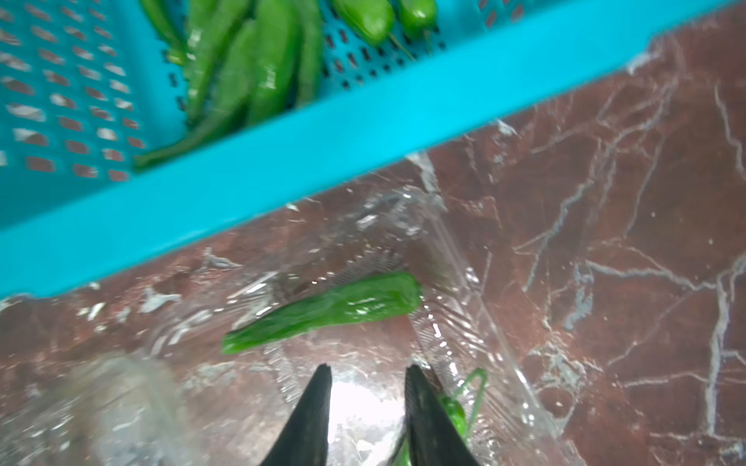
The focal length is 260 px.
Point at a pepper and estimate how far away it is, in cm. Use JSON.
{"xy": [382, 296], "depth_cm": 13.9}
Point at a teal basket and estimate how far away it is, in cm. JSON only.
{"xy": [91, 83], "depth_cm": 13.3}
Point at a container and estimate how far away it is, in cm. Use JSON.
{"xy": [242, 390], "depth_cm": 15.7}
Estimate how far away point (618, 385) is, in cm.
15.1
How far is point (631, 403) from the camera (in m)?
0.150
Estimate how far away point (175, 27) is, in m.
0.160
